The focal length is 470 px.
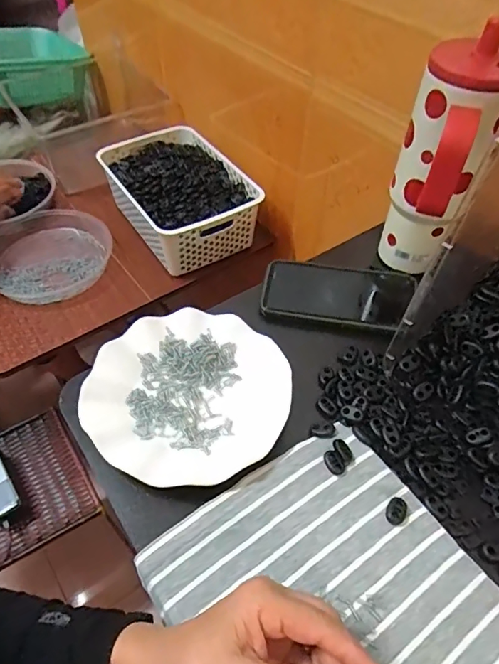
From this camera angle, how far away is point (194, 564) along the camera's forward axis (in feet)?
1.13

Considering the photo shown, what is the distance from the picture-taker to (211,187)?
0.87 meters

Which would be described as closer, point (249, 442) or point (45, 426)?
point (249, 442)

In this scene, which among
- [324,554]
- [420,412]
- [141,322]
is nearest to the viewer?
[324,554]

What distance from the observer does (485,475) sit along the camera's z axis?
39.6 cm

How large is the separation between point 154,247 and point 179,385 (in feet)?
1.53

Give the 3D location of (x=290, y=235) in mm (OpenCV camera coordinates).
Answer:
(76, -179, 898)

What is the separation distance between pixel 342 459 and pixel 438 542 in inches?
3.65

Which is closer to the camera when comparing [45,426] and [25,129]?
[45,426]

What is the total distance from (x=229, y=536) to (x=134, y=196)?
0.67 meters

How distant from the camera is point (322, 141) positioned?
0.75 m

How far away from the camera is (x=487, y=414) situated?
1.349ft

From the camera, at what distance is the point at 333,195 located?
2.439ft

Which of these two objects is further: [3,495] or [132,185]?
[132,185]

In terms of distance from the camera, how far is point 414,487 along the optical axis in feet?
1.27

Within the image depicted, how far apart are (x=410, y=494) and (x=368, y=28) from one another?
559mm

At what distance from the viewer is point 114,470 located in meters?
0.38

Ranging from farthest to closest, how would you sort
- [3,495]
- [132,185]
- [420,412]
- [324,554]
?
[132,185], [3,495], [420,412], [324,554]

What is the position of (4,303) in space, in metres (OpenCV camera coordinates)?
(-0.428, -0.049, 0.797)

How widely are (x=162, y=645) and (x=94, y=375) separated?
238mm

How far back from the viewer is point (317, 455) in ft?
1.32

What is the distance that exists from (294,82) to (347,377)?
0.50m

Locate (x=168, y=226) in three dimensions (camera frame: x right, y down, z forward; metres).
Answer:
(-0.140, -0.179, 0.804)
